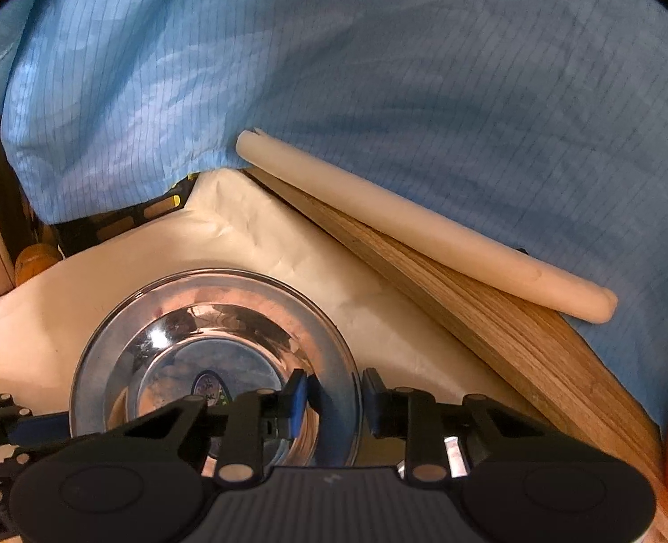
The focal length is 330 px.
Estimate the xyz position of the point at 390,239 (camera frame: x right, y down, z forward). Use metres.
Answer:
(0.028, -0.016, 0.159)

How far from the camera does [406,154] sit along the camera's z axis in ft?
0.580

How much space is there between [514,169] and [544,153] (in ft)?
0.066

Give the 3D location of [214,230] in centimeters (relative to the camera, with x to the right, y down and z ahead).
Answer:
(-8.7, -3.1, 22.9)

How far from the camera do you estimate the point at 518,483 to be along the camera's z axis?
0.044 m

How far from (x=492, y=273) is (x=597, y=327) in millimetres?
67

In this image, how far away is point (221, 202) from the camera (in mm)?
229

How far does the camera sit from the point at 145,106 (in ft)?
0.510

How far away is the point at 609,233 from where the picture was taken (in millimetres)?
128

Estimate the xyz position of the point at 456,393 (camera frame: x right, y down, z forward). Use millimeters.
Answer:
(66, 64, 159)

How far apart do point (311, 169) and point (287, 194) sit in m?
0.029

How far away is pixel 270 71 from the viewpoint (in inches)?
6.50

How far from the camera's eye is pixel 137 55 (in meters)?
0.128

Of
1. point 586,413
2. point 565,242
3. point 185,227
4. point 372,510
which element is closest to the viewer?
point 372,510

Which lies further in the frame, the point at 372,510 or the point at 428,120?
the point at 428,120

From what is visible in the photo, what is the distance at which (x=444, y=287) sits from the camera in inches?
5.69

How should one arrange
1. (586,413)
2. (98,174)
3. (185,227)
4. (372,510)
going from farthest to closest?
(185,227), (98,174), (586,413), (372,510)

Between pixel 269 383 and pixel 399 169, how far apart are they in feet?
0.437

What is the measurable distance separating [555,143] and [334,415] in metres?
0.167

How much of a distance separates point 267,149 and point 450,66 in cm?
11.1

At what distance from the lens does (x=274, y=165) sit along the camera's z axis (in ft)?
0.586

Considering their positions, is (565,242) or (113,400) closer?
(113,400)

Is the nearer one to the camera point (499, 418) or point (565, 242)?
point (499, 418)
